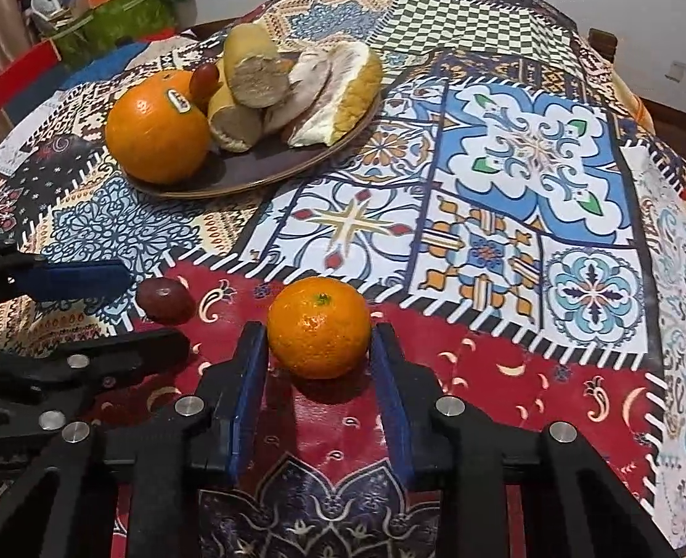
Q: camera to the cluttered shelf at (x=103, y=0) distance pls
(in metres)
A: 0.994 m.
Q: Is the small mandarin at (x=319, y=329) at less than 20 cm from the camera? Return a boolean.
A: True
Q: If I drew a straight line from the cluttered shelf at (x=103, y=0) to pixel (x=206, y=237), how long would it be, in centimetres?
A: 160.9 cm.
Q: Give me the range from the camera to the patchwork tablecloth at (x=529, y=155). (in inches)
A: 8.4 in.
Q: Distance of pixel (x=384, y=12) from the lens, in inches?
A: 16.7 in.
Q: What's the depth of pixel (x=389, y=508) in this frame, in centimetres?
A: 11.1 cm.
